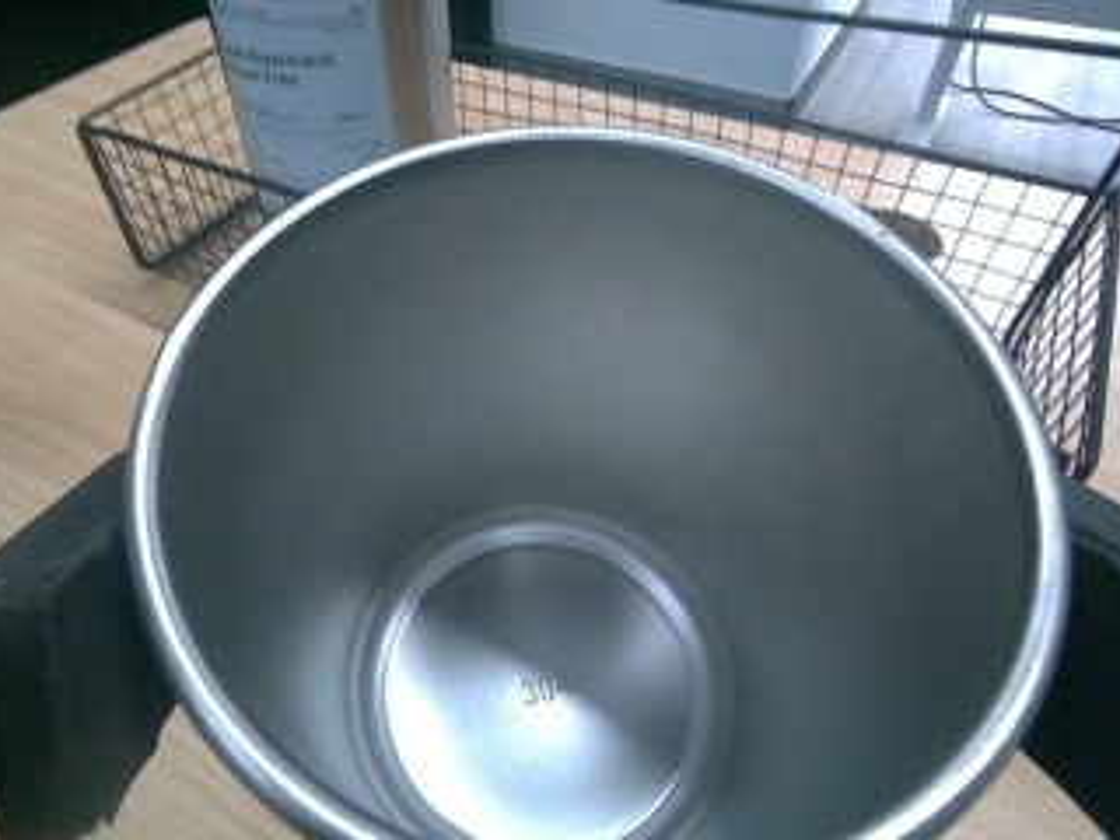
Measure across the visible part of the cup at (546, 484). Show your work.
True size ≈ 7.9 cm
Endpoints: (127, 484), (1058, 484)
Size in pixels = 1058 − 127 = 931 px
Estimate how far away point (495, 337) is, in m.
0.10
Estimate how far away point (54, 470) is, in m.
0.29
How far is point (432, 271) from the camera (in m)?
0.09
